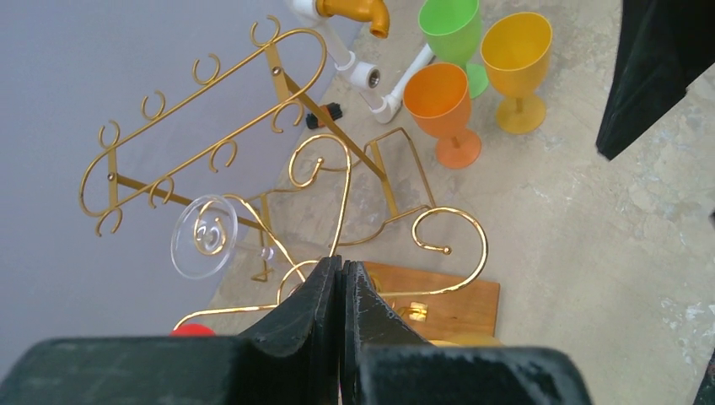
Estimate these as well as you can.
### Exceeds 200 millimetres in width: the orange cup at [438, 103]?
no

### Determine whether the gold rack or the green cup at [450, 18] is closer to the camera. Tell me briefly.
I'd say the gold rack.

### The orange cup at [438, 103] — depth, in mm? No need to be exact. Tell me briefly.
The camera is 513 millimetres from the orange cup at [438, 103].

